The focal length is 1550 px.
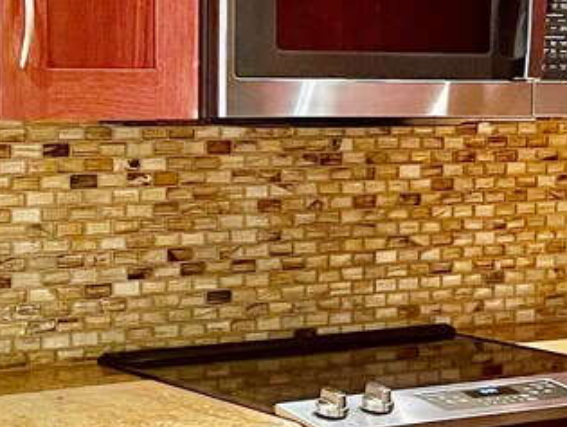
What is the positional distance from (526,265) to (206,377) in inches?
35.8

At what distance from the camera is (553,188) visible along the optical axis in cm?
318

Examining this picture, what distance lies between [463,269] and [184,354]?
67 cm

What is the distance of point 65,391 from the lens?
2389 mm

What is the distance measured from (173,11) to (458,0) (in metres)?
0.53

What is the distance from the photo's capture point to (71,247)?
8.56 feet

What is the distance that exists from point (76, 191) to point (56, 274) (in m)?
0.14

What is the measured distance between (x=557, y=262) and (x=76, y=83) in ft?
4.33

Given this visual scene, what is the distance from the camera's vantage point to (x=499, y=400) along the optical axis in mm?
2370

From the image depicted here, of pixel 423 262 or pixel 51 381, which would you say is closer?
pixel 51 381

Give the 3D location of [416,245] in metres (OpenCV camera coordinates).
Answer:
(0.26, 0.06, 3.00)

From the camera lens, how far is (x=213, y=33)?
2.34 metres

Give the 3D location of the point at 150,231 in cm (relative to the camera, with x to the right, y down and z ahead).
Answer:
(-23, 3, 269)

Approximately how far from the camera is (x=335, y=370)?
2.60 metres

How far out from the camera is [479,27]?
260cm

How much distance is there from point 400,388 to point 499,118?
0.50 meters

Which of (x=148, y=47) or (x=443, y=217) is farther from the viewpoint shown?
(x=443, y=217)

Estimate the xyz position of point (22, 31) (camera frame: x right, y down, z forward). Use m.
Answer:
(-0.37, -0.26, 2.19)

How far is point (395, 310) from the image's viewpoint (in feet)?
9.78

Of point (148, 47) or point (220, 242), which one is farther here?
point (220, 242)

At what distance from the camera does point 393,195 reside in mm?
2969
